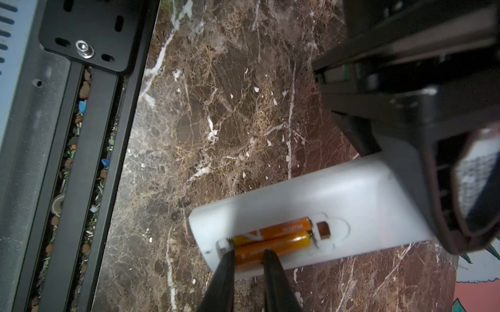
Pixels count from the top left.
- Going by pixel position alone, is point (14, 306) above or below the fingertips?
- In the photo, point (14, 306) is below the fingertips.
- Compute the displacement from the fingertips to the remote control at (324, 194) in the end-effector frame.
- 1.5 in to the right, 1.4 in up and 0.3 in forward in the gripper frame.
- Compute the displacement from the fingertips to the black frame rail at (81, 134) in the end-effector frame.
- 6.5 in to the left, 1.2 in up and 4.3 in forward in the gripper frame.
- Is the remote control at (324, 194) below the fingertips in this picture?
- No.
